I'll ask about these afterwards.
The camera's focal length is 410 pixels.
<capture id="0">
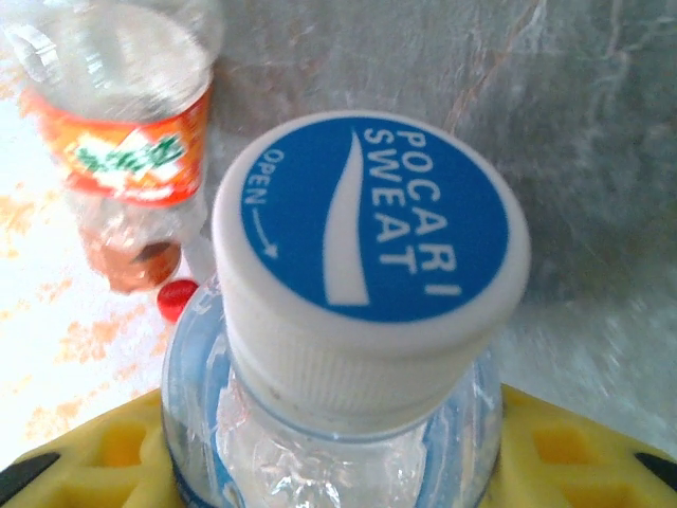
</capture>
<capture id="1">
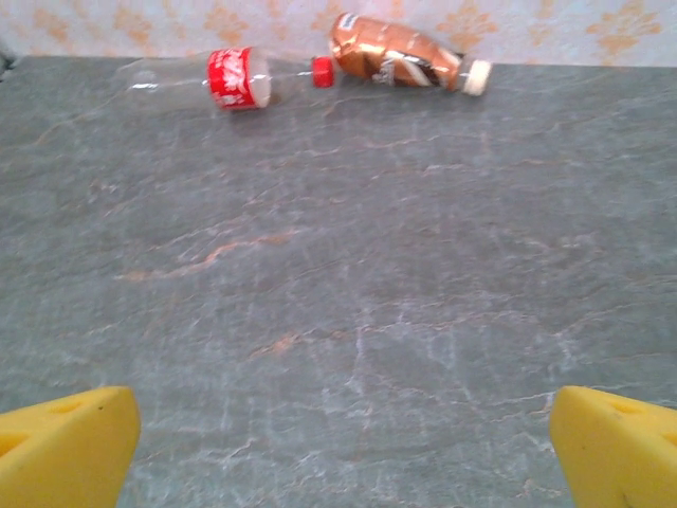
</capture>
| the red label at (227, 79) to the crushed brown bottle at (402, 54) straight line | 7 in. |
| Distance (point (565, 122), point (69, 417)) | 17 in. |
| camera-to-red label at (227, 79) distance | 17 in. |
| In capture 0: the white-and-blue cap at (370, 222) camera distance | 2 in. |
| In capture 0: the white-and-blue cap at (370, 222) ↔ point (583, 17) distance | 2 in. |
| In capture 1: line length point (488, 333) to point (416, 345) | 2 in. |
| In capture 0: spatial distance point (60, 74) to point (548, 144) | 5 in. |
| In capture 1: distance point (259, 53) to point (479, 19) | 9 in. |
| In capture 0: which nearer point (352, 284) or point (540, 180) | Point (352, 284). |
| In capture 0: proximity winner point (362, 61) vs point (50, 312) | Point (362, 61). |
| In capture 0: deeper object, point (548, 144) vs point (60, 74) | Point (60, 74). |
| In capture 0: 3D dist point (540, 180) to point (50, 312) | 13 in. |
